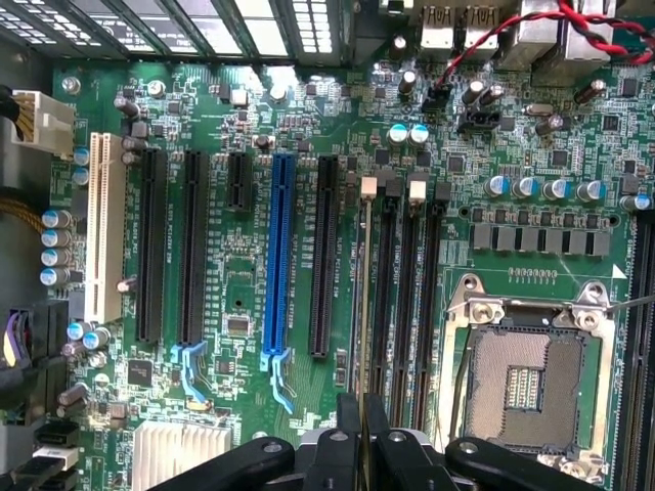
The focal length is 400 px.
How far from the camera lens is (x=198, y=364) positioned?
7.69 inches

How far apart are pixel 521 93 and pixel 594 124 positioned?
0.035m

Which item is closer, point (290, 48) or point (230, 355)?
point (290, 48)

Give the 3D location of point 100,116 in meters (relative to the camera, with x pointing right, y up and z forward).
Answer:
(-0.109, 0.065, 0.193)

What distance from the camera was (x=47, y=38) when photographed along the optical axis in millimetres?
174

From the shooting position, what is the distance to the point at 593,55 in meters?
0.151

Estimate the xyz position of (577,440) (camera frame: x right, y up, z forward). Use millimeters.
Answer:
(117, -88, 185)

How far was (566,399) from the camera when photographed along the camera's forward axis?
0.184 metres

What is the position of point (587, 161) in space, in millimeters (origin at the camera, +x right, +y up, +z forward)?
(118, 40, 181)

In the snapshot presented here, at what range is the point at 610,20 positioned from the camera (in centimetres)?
11.2

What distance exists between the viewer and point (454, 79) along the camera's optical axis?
7.18 inches

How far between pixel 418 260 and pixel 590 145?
9.3 centimetres

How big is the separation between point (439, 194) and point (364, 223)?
0.118 ft

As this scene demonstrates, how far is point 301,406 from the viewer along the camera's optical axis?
0.193 m

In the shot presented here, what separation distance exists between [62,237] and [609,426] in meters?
0.272

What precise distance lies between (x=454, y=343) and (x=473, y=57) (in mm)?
129

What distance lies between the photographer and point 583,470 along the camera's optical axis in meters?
0.184

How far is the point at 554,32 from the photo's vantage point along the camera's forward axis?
5.98 inches

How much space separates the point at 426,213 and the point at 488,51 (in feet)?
0.239
